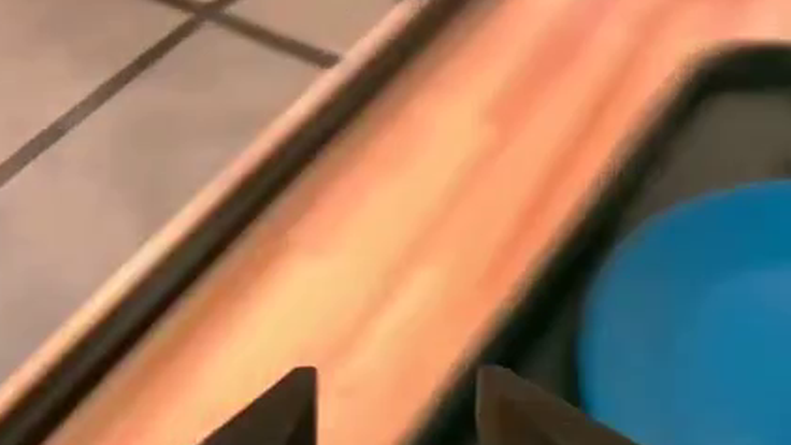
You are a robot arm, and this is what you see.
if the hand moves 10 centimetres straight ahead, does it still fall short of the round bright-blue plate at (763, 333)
Yes.

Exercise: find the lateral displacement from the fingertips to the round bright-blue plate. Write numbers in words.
Right nineteen centimetres.

